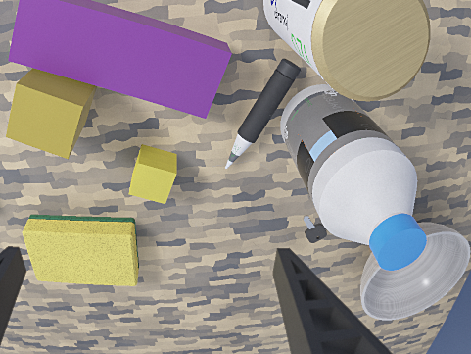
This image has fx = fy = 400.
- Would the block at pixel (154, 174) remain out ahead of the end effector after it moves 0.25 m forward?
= no
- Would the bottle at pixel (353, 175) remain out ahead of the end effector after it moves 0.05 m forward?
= yes
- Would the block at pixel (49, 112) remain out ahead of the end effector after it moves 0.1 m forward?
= yes
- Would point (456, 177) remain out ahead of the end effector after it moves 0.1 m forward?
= yes
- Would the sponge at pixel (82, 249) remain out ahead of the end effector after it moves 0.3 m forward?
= no
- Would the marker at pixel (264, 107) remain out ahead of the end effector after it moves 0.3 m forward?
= no
